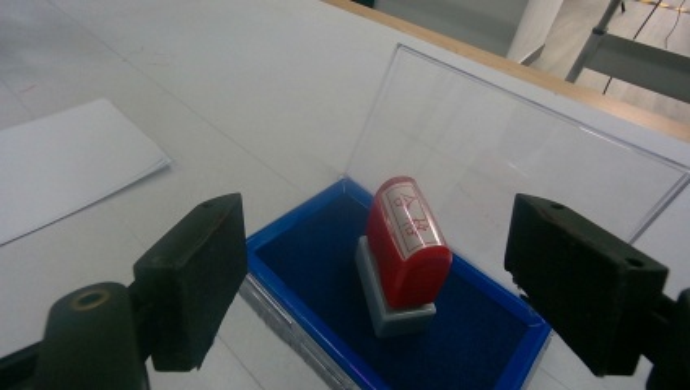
I'd like the distance from the camera to the red stamp at <404, 244>. Answer in mm. Reply in plain English.

134 millimetres or so.

I'd like the distance from the camera to point <366, 246>. Answer in mm. Reply in plain English.

165 millimetres or so.

I'd like the distance from the camera to point <529, 93>. Answer in mm. Reply in plain English.

367 millimetres or so.

I'd like the distance from the camera to point <622, 166>. Answer in mm. Reply in plain English.

143 millimetres or so.

